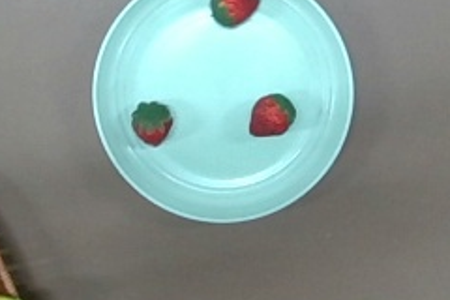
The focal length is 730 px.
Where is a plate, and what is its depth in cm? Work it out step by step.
Location: (165, 53)
Edge pixels: (92, 93), (353, 93)
Apparent size = 353 − 92 = 261 px
Actual size ≈ 19.7 cm
Distance from the camera = focal length × actual size / apparent size = 730 × 19.7 / 261 = 55.1 cm
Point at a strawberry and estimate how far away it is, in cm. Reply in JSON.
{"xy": [274, 113], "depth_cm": 54.3}
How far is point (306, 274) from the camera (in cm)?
58.9
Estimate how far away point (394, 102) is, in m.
0.572
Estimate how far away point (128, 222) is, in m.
0.588
